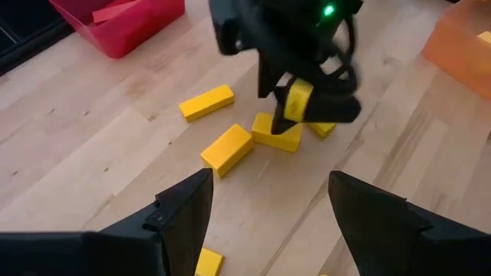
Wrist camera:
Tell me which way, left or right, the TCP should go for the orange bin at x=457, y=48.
right
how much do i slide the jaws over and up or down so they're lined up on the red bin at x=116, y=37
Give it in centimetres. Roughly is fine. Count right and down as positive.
(-21, -8)
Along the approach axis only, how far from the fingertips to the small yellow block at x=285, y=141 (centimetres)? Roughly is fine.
19
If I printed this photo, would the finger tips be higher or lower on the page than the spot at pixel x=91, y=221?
higher
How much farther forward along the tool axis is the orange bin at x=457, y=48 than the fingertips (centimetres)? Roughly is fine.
28
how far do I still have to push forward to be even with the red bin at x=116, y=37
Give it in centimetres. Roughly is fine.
31
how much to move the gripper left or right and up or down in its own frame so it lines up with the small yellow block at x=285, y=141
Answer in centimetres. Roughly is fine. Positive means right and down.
(4, 5)
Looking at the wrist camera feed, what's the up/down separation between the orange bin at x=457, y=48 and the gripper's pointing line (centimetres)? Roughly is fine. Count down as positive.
-6
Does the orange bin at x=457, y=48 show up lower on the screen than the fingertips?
no
